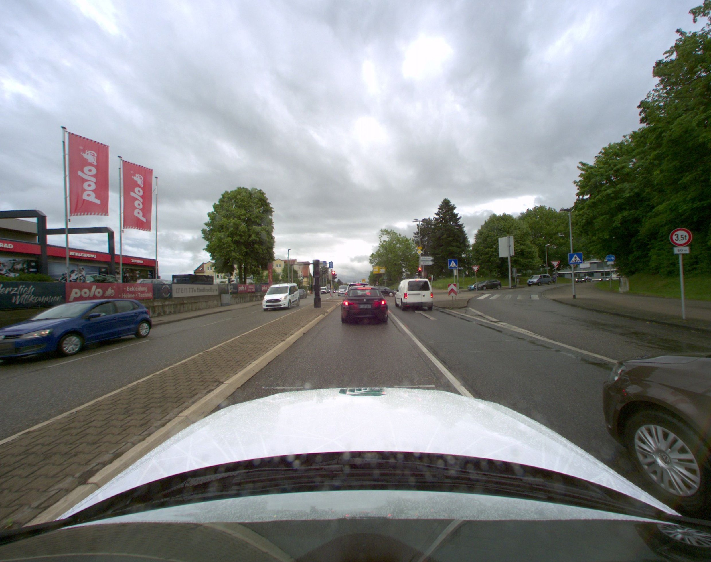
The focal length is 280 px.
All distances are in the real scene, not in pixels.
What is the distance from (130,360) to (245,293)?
86.9 feet

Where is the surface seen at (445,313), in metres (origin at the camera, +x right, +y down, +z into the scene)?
(4.47, 1.60, 13.64)

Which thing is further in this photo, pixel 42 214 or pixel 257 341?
pixel 42 214

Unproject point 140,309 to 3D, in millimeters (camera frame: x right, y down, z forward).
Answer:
(-7787, 1017, 10150)

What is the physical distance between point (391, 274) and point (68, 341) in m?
65.0

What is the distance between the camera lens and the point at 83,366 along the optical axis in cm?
604

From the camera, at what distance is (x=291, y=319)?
1185cm

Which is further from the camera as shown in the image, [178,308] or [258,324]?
[178,308]

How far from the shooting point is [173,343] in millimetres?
8387

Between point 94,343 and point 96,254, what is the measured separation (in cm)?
3195

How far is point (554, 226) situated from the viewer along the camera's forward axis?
2518 inches

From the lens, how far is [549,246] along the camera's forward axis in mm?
69012

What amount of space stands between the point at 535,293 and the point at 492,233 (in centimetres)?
3245

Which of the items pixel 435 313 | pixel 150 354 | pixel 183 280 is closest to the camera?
pixel 150 354

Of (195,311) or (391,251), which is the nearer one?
(195,311)

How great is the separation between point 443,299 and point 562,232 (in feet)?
193

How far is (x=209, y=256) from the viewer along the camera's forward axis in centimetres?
4157

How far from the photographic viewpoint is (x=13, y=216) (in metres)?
25.8

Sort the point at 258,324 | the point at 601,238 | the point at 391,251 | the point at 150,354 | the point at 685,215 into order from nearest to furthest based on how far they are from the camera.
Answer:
the point at 150,354
the point at 258,324
the point at 685,215
the point at 601,238
the point at 391,251

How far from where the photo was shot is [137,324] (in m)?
9.55

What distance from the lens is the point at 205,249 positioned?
140ft

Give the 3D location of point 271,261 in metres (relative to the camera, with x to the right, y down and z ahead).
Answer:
(-13.73, -3.17, 45.55)

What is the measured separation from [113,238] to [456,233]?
59.1 meters
